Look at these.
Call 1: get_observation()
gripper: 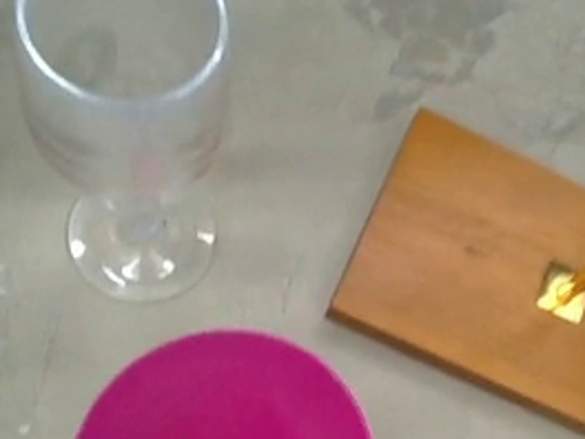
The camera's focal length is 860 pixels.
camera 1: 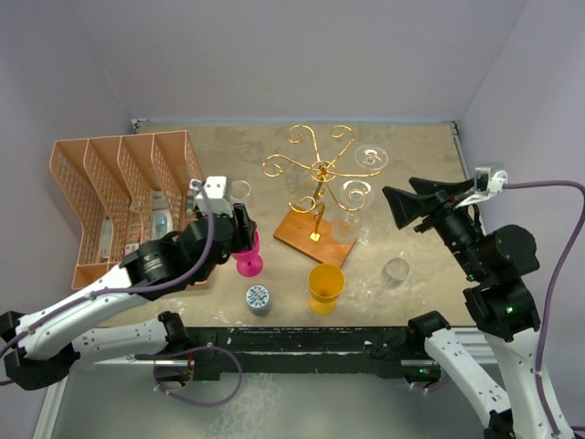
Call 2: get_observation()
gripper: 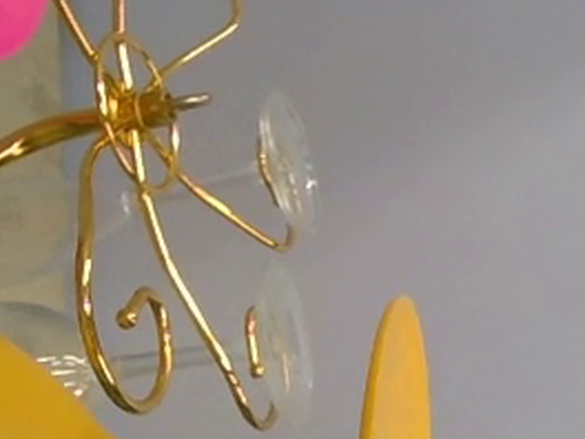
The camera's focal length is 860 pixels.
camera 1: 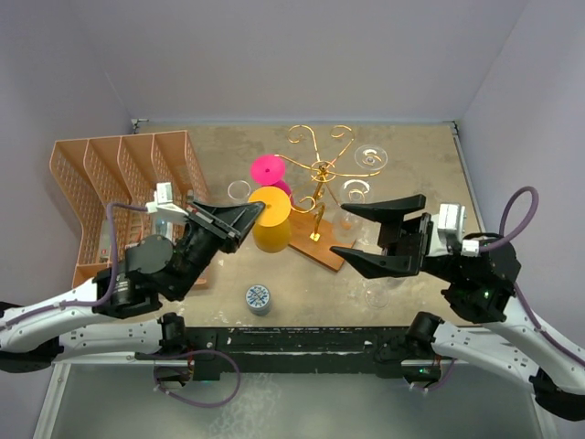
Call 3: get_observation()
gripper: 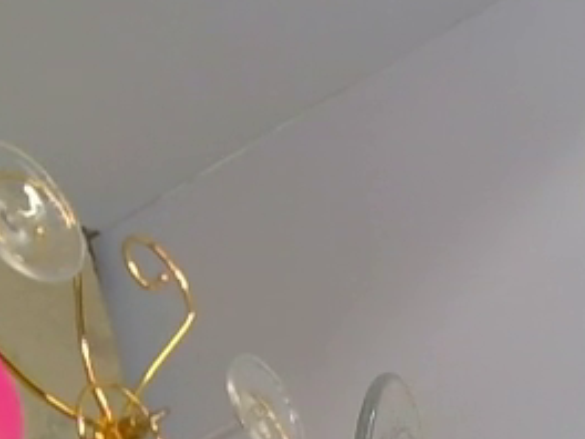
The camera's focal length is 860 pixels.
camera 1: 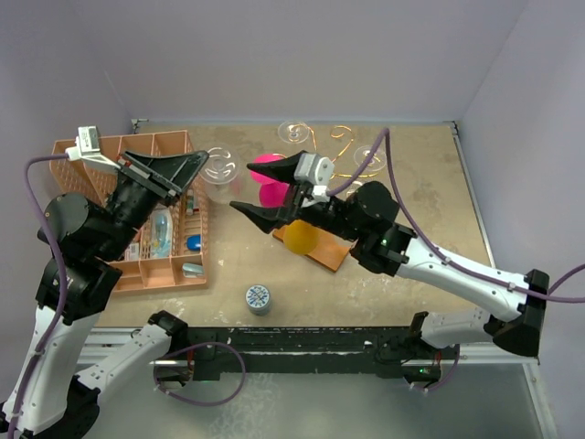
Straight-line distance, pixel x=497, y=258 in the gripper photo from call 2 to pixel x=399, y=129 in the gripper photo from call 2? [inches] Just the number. 6.7
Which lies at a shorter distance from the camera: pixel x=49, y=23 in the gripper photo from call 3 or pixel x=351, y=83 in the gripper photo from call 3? pixel x=49, y=23 in the gripper photo from call 3
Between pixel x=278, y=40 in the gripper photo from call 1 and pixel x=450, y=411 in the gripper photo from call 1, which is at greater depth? pixel x=278, y=40 in the gripper photo from call 1
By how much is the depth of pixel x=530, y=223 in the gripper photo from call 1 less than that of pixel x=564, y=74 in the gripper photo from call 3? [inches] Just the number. 20.4
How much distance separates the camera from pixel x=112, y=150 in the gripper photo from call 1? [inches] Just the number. 10.7
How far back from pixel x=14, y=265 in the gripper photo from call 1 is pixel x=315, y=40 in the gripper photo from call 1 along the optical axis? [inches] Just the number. 2.6
